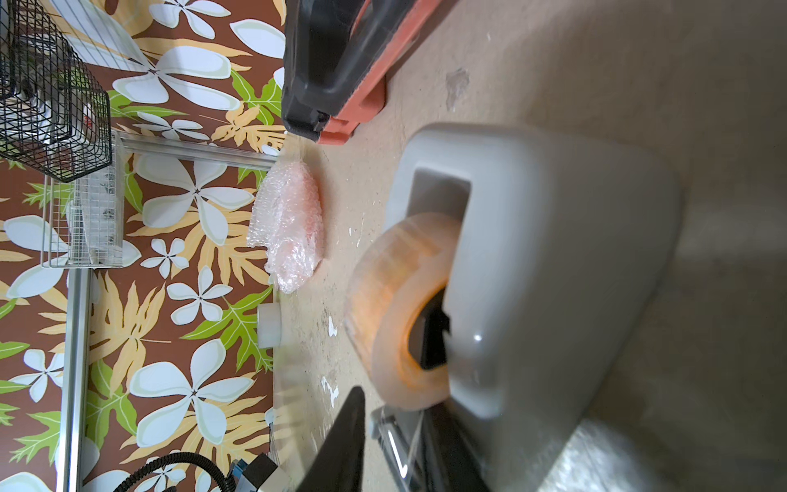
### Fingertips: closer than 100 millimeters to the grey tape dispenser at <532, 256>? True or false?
true

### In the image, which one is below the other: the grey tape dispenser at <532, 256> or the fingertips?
The fingertips appear below the grey tape dispenser at <532, 256> in the image.

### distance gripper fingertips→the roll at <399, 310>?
The distance from the fingertips to the roll at <399, 310> is 0.050 meters.

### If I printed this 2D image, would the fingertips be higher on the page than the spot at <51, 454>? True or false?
True.

